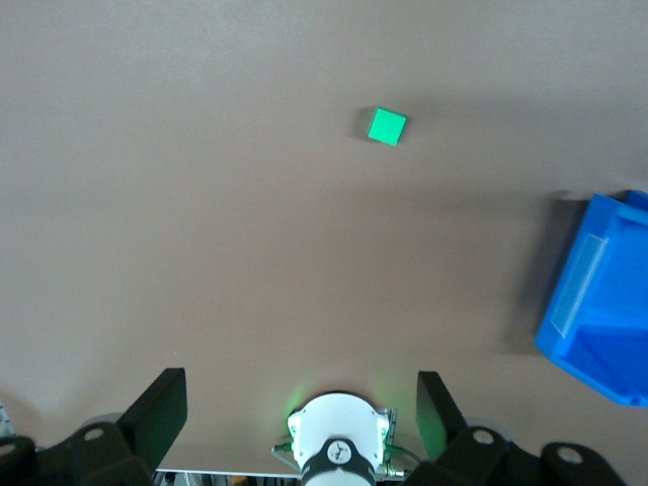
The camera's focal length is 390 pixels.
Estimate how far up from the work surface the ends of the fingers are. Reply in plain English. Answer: To bring its tips level with the work surface, the hand must descend 39.7 centimetres.
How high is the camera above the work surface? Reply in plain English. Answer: The lens's height over the work surface is 51.8 centimetres.
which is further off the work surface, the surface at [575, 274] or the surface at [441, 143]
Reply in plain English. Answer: Of the surface at [575, 274] and the surface at [441, 143], the surface at [575, 274] is higher.
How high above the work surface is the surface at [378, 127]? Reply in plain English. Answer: The surface at [378, 127] is 3.0 centimetres above the work surface.
